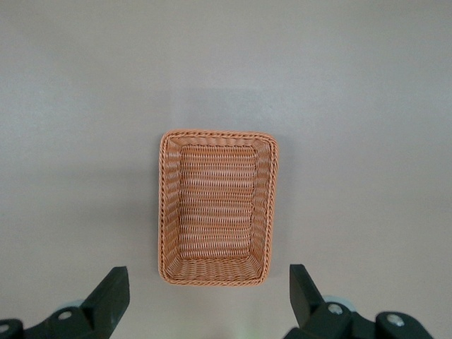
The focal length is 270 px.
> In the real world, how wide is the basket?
About 24.2cm.
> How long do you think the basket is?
About 34.0cm.
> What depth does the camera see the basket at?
About 62.7cm.
